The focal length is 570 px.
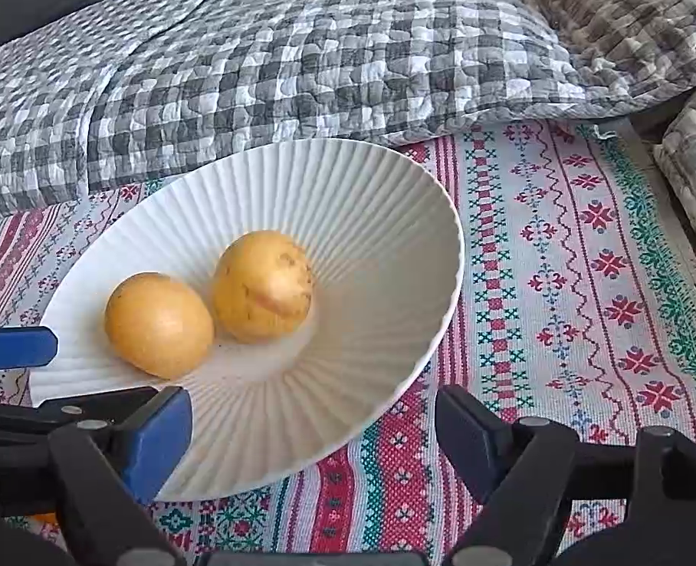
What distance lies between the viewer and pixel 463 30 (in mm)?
346

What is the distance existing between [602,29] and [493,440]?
34.1 cm

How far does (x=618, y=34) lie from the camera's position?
0.311 m

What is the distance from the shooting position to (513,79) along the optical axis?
12.05 inches

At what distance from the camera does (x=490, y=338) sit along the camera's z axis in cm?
23.8

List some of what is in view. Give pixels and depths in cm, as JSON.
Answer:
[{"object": "white ribbed plate", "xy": [395, 204], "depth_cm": 26.7}]

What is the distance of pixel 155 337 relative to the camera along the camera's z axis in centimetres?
23.3

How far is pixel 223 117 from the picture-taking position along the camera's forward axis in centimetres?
37.5

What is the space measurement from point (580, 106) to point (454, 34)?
10.7 cm

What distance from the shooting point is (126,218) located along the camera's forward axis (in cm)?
31.4

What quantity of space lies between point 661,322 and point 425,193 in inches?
4.76

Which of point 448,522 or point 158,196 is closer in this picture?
point 448,522

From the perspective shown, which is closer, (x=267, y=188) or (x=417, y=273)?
(x=417, y=273)

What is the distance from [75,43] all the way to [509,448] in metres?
0.711

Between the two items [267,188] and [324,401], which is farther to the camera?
[267,188]

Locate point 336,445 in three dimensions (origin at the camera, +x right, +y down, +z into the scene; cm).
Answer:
(-0.3, 5.2, 17.6)

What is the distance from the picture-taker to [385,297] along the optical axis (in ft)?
0.794

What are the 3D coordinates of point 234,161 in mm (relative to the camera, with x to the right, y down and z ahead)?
(-66, -71, 324)
